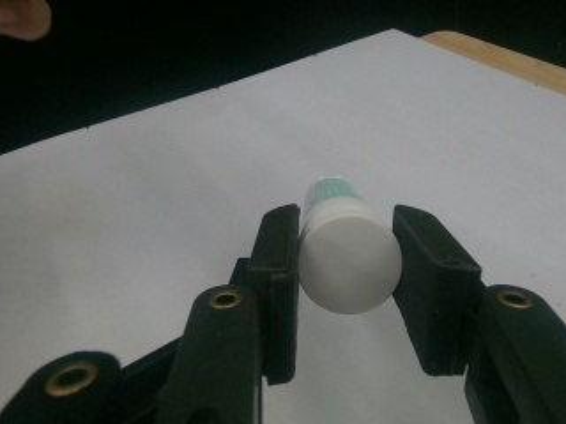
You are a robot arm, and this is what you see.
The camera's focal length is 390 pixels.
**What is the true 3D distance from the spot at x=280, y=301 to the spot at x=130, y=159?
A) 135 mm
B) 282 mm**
B

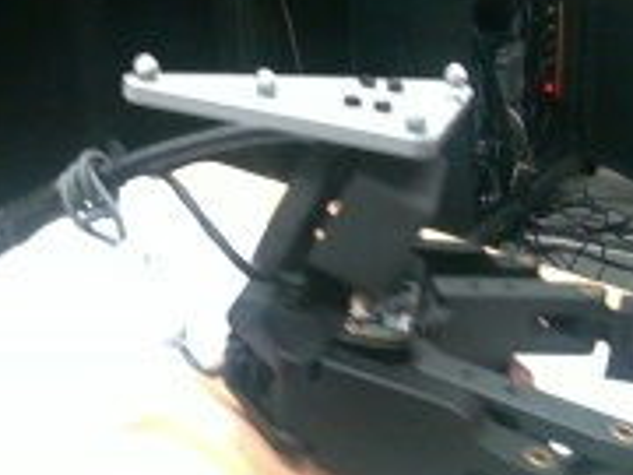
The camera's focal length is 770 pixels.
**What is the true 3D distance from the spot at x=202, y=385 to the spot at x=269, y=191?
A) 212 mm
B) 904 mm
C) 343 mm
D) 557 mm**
D

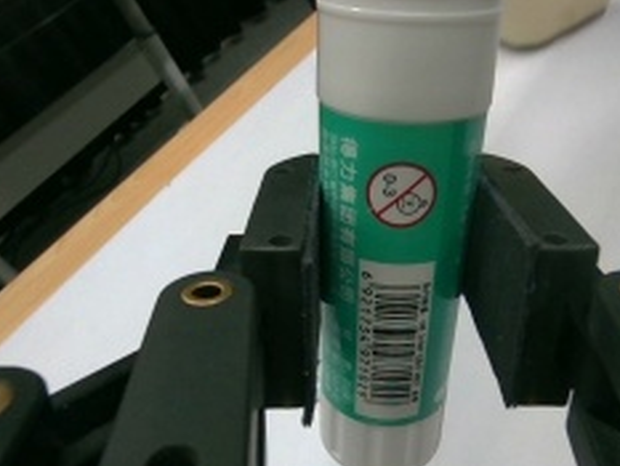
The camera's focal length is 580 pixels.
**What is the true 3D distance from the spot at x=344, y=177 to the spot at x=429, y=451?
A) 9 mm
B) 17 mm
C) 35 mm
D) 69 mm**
D

